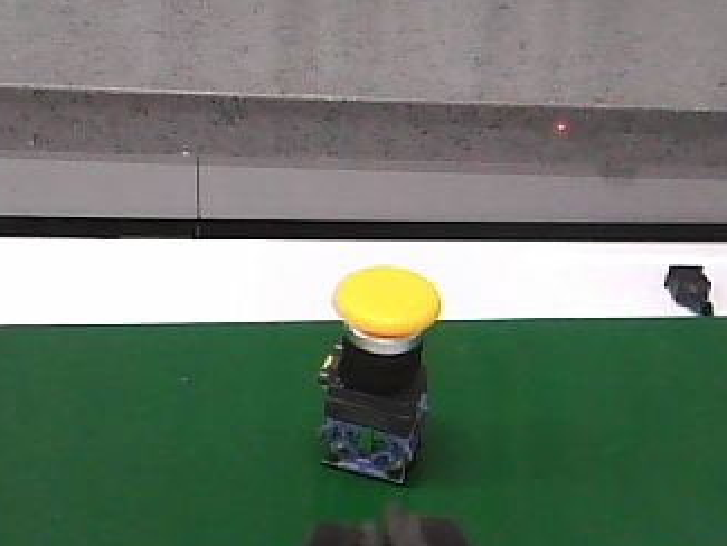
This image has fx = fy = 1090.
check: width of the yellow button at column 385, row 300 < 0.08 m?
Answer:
yes
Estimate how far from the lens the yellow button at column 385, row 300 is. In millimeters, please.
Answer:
about 378 mm
